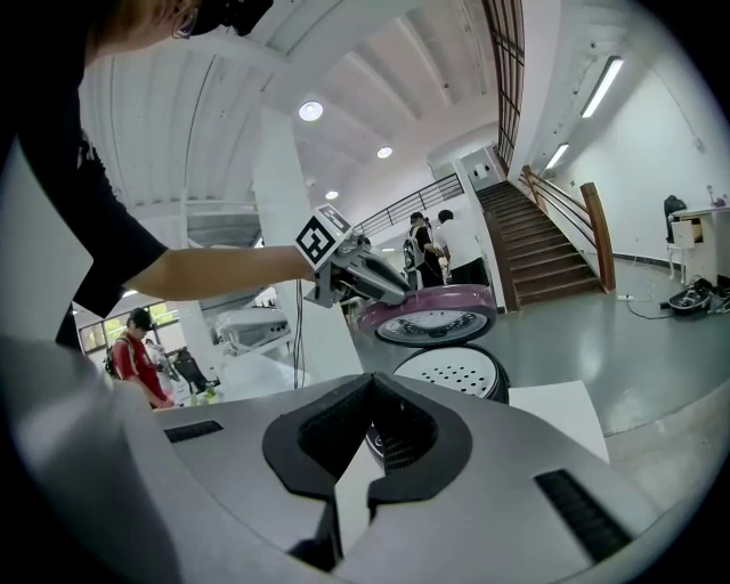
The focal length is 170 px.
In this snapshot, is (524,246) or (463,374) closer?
(463,374)

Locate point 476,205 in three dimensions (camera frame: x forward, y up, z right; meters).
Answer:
(1.813, 1.038, 1.267)

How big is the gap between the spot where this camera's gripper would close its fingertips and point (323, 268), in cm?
17.5

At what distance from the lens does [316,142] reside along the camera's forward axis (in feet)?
14.659

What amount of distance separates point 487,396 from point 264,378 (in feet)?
5.744

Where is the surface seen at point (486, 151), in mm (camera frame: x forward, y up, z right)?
(4621, 5136, 4178)

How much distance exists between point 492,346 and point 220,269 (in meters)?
1.900

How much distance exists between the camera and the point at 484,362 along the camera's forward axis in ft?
1.071

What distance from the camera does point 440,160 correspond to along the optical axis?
5360mm

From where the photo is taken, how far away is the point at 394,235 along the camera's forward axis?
6.872 meters

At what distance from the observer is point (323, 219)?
0.717 feet

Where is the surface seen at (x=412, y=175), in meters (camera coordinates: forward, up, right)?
(5.970, 4.539, 1.542)

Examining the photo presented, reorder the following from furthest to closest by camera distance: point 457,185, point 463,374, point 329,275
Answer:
point 457,185 > point 463,374 > point 329,275

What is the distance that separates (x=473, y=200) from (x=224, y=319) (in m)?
2.646

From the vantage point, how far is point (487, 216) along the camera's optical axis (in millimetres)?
1750

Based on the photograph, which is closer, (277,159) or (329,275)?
(329,275)

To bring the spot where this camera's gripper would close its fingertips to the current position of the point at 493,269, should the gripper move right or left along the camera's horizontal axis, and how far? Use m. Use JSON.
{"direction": "right", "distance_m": 1.484}

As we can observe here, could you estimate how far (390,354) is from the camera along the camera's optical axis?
7.258 ft

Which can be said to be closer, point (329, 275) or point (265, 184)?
point (329, 275)

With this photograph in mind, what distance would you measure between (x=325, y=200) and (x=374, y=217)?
2.399 metres

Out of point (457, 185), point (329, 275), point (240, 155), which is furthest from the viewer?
point (457, 185)

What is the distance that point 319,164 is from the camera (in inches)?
222.69

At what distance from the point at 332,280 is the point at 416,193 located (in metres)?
7.065

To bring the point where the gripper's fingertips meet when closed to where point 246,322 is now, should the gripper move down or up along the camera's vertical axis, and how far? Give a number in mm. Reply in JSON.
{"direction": "down", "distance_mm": 124}

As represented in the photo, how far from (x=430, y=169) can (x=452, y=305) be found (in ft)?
24.300

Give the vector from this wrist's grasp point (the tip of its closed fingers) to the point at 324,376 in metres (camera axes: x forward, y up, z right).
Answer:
(0.753, -0.419, -0.257)

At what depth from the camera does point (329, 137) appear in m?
4.459
